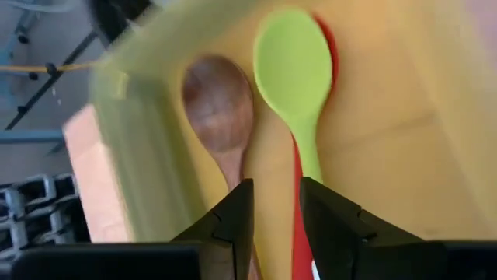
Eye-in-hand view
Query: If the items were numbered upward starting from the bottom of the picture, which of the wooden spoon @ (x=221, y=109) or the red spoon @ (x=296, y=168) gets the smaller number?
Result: the red spoon
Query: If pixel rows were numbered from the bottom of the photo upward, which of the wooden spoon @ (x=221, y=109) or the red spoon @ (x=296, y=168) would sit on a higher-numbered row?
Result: the wooden spoon
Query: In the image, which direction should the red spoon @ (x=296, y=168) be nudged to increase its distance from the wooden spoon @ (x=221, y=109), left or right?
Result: right
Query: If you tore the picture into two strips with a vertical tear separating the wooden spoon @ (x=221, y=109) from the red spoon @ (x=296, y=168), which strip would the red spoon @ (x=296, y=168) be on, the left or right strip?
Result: right
